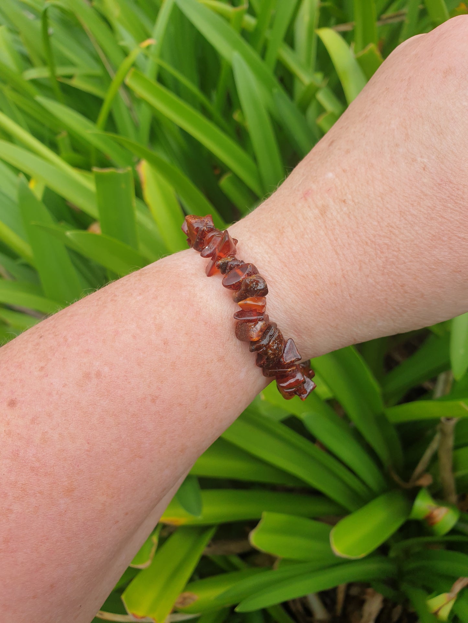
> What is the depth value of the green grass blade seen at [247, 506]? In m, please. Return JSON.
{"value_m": 0.234}
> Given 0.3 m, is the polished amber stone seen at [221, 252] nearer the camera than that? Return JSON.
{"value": true}
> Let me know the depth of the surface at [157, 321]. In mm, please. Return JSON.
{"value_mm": 162}
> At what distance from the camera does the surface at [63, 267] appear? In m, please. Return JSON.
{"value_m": 0.242}
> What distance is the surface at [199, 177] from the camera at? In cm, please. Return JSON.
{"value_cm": 32.4}
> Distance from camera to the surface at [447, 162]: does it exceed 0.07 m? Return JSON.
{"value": true}
